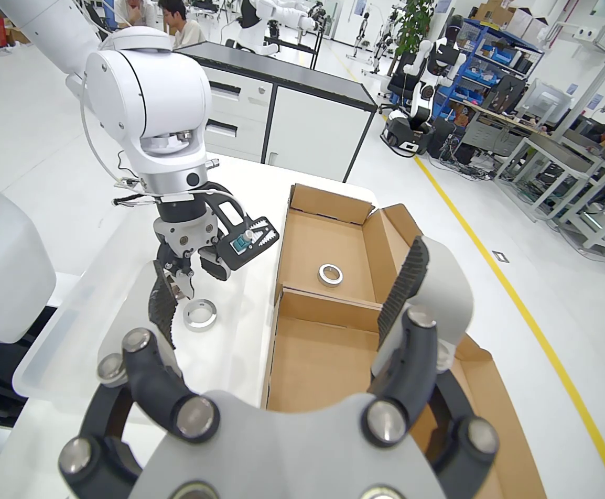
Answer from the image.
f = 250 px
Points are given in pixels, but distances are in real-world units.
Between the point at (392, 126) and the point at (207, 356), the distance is 12.6 feet.
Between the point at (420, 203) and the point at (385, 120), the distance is 7.9 feet.
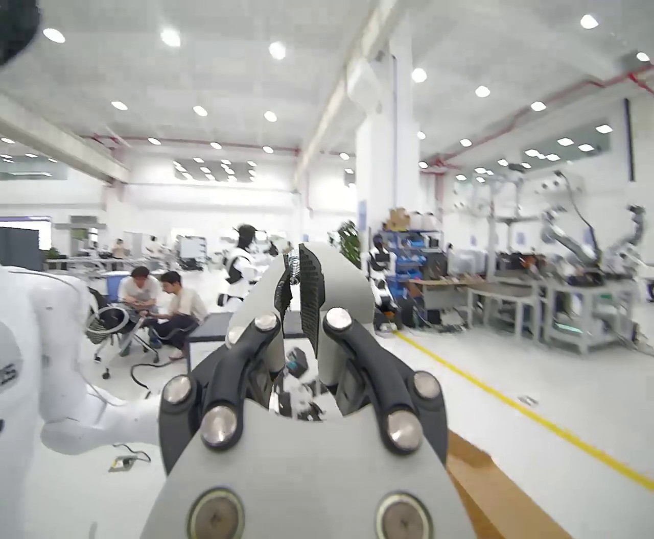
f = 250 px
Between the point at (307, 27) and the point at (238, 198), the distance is 15.6 feet.
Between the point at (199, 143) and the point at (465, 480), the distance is 26.8 feet.
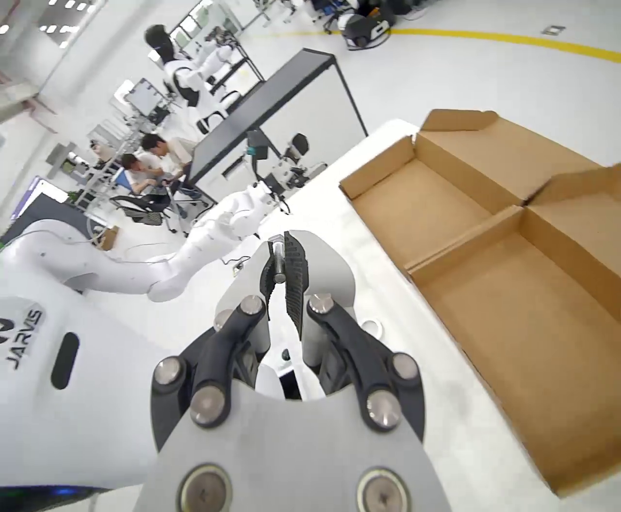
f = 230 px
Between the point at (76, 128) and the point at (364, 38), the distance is 22.0 feet.
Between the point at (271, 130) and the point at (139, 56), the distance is 22.2 feet.
